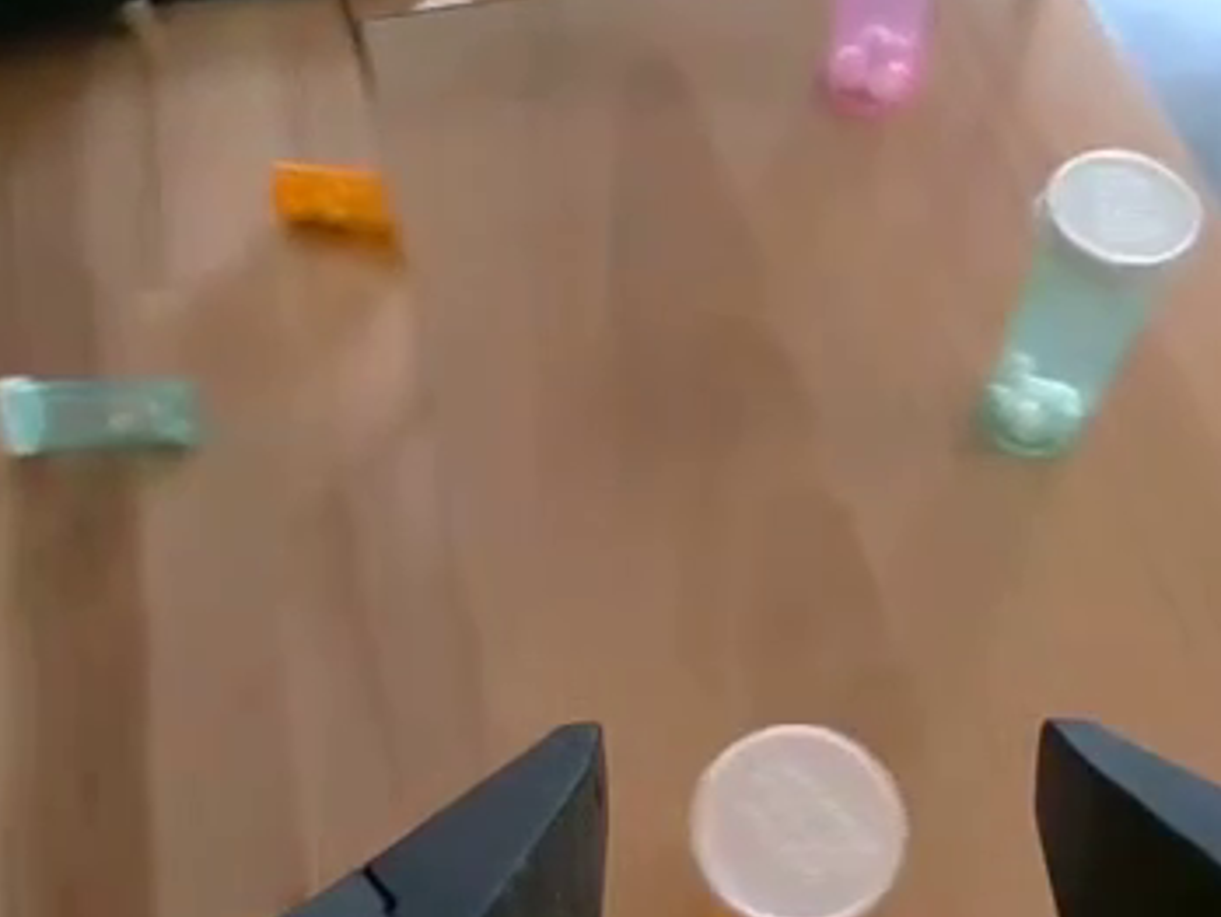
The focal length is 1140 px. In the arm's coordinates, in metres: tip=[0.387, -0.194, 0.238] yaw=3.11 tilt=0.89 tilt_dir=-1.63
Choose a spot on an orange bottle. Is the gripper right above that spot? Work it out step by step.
Orange bottle: at (799, 848)
Where the gripper would land: (806, 870)
Gap right in the image: about -0.001 m
Gap up in the image: about 0.003 m
Image right, in the arm's axes = (cos(yaw), sin(yaw)) = (cos(3.11), sin(3.11)) = (-1.000, 0.032)
Image up, in the arm's axes = (-sin(yaw), cos(yaw)) = (-0.032, -1.000)
Move = gap right * image right + gap up * image up = -0.001 * (-1.000, 0.032) + 0.003 * (-0.032, -1.000) = (0.001, -0.003) m
New position = tip + move = (0.387, -0.194) + (0.001, -0.003) = (0.388, -0.197) m
Distance to move = sqrt(0.001^2 + (-0.003)^2) = 0.003 m
Lined up (within 0.02 m)? 0.003 < 0.02, so yes
